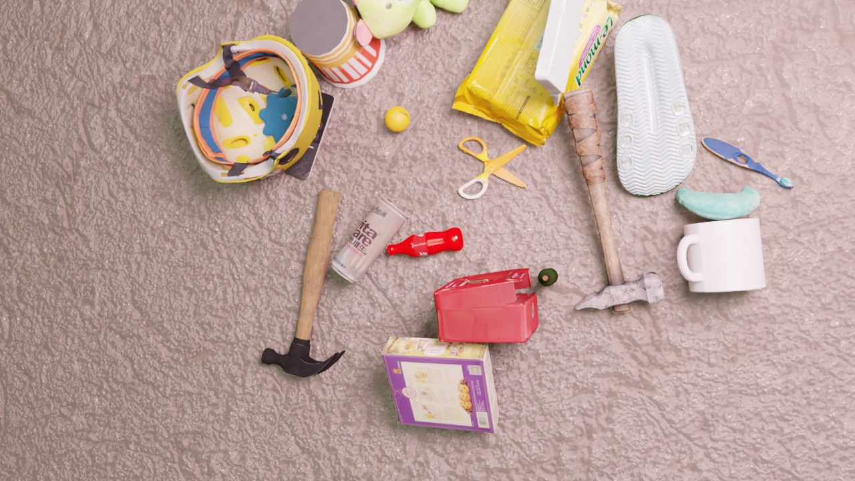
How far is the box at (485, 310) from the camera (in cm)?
86.5
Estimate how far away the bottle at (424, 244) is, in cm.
95.3
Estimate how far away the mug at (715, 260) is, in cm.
81.0
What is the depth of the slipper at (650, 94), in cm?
84.8
